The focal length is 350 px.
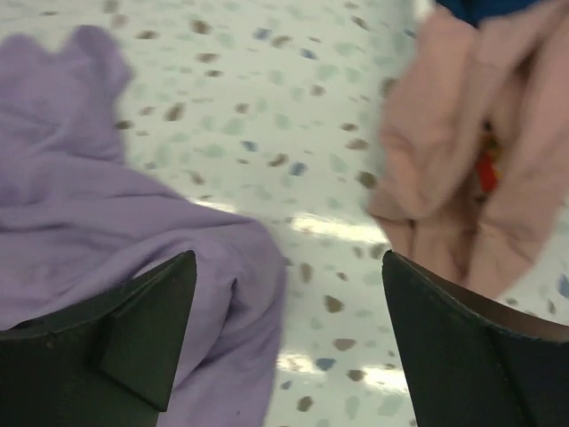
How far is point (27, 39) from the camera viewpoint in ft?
1.318

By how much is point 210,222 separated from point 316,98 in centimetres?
17.0

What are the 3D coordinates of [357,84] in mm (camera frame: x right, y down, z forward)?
(69, -140, 364)

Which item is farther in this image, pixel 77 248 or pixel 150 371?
pixel 77 248

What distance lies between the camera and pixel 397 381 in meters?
0.328

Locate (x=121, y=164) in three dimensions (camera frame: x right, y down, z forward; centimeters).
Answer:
(-18.1, -5.8, 37.0)

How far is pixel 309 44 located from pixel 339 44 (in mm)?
31

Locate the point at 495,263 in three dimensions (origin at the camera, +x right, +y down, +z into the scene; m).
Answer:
(0.165, 0.036, 0.281)

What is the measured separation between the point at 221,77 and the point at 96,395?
360 millimetres

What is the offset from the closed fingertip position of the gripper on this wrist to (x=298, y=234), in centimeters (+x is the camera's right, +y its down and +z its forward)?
(0.8, -0.2, 20.2)

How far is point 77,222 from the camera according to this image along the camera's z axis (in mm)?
341

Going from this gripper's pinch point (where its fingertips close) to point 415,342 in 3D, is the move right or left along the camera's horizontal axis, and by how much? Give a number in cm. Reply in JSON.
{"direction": "right", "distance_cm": 4.1}

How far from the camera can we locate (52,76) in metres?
0.381

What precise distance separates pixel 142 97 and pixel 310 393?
355 mm

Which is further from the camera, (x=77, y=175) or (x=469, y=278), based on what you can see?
(x=77, y=175)

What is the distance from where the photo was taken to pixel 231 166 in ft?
1.197

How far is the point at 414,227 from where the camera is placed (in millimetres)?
330

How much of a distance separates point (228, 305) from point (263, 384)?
3.53 inches

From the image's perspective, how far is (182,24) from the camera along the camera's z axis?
389mm

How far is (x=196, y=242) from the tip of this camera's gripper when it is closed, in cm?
18.2

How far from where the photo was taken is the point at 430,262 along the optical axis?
1.091ft

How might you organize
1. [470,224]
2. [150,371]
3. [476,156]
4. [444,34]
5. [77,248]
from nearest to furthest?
[150,371] < [444,34] < [476,156] < [470,224] < [77,248]

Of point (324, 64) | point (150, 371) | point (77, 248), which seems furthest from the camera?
point (324, 64)

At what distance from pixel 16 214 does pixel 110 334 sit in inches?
14.14

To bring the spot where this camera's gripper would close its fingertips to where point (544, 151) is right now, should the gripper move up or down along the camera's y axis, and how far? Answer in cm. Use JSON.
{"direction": "up", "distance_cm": 6.3}

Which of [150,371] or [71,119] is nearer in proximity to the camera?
[150,371]

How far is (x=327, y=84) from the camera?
0.367m
